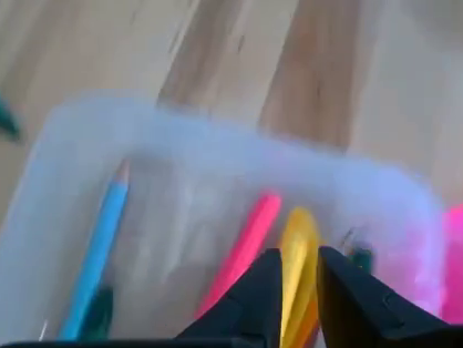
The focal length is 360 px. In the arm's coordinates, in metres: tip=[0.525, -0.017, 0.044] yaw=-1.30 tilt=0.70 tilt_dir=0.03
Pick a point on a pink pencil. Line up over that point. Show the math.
Pink pencil: at (246, 246)
Spot straight below the gripper: (268, 276)
Error right in the picture ≈ -0.011 m
Error up in the picture ≈ 0.010 m
Picture right, in the arm's axes = (cos(yaw), sin(yaw)) = (cos(-1.30), sin(-1.30)) = (0.267, -0.964)
Picture up, in the arm's axes = (-sin(yaw), cos(yaw)) = (0.964, 0.267)
Move = error right · picture right + error up · picture up = -0.011 · (0.267, -0.964) + 0.010 · (0.964, 0.267) = (0.007, 0.013) m
Target = tip + move = (0.525, -0.017) + (0.007, 0.013) = (0.532, -0.004) m
Length of the move = √(0.007² + 0.013²) = 0.015 m
Already lined up (within 0.02 m)? 0.015 < 0.02, so yes
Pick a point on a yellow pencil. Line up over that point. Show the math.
Yellow pencil: at (297, 249)
Spot straight below the gripper: (268, 276)
Error right in the picture ≈ 0.008 m
Error up in the picture ≈ 0.009 m
Picture right, in the arm's axes = (cos(yaw), sin(yaw)) = (cos(-1.30), sin(-1.30)) = (0.267, -0.964)
Picture up, in the arm's axes = (-sin(yaw), cos(yaw)) = (0.964, 0.267)
Move = error right · picture right + error up · picture up = 0.008 · (0.267, -0.964) + 0.009 · (0.964, 0.267) = (0.011, -0.005) m
Target = tip + move = (0.525, -0.017) + (0.011, -0.005) = (0.536, -0.022) m
Length of the move = √(0.011² + (-0.005)²) = 0.012 m
Already lined up (within 0.02 m)? 0.012 < 0.02, so yes
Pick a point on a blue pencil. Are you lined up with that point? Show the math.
Blue pencil: at (99, 249)
Spot straight below the gripper: (268, 276)
Error right in the picture ≈ -0.063 m
Error up in the picture ≈ 0.007 m
Picture right, in the arm's axes = (cos(yaw), sin(yaw)) = (cos(-1.30), sin(-1.30)) = (0.267, -0.964)
Picture up, in the arm's axes = (-sin(yaw), cos(yaw)) = (0.964, 0.267)
Move = error right · picture right + error up · picture up = -0.063 · (0.267, -0.964) + 0.007 · (0.964, 0.267) = (-0.010, 0.063) m
Target = tip + move = (0.525, -0.017) + (-0.010, 0.063) = (0.515, 0.046) m
Length of the move = √((-0.010)² + 0.063²) = 0.064 m
Lined up (within 0.02 m)? 0.064 ≥ 0.02, so no
